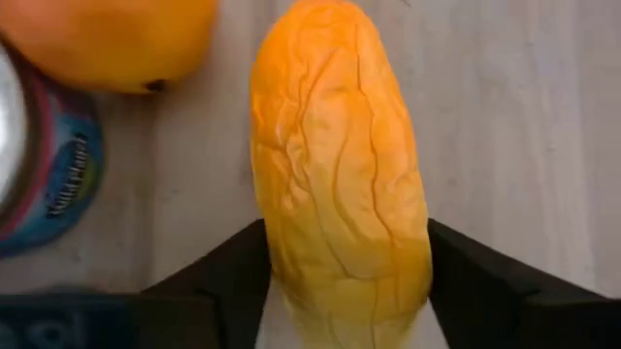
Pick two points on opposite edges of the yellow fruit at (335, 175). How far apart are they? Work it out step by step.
True size ≈ 4.3 cm
Edges: (256, 189), (417, 162)
Size in pixels = sqrt((417 - 256)^2 + (189 - 162)^2) = 163 px
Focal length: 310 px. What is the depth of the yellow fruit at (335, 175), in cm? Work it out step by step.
Distance from the camera = focal length * true size / size in pixels = 310 * 4.3 / 163 = 8.2 cm
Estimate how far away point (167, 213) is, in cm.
11.7
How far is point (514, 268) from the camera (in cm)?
6.7
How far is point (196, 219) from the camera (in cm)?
11.7
